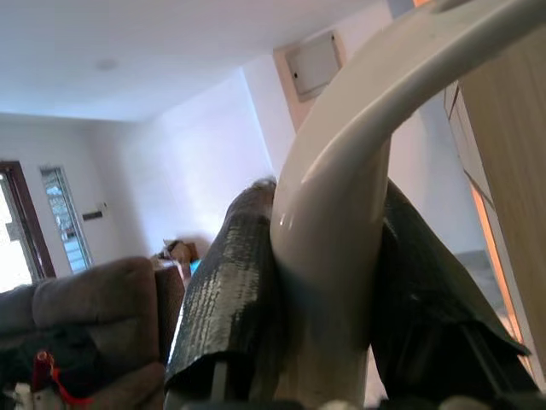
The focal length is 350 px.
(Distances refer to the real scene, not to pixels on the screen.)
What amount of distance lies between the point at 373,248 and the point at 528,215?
94.3 centimetres

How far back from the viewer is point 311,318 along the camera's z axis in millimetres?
68

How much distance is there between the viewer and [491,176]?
82.6 centimetres

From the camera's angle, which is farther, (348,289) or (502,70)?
(502,70)

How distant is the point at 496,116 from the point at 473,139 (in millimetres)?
79

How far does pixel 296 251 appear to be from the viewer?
63mm

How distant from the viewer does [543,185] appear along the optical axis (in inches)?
30.93

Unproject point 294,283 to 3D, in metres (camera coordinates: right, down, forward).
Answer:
(0.004, 0.016, 0.066)

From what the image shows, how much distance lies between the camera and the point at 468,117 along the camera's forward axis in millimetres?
832

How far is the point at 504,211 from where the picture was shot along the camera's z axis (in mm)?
827

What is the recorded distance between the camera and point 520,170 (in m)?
0.800

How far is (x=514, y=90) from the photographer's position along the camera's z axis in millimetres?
781

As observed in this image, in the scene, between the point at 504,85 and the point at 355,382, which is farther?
the point at 504,85

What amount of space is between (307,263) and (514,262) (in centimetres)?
97.8

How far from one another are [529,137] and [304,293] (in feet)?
3.063

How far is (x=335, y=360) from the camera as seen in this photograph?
2.88 inches

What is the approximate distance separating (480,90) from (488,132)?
0.101 metres

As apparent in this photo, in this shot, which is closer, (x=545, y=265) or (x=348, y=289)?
(x=348, y=289)

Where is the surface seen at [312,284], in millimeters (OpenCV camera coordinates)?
(7, 16, 65)

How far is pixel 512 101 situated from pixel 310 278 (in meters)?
0.932

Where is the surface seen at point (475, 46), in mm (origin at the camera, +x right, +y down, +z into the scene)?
(52, -39, 88)
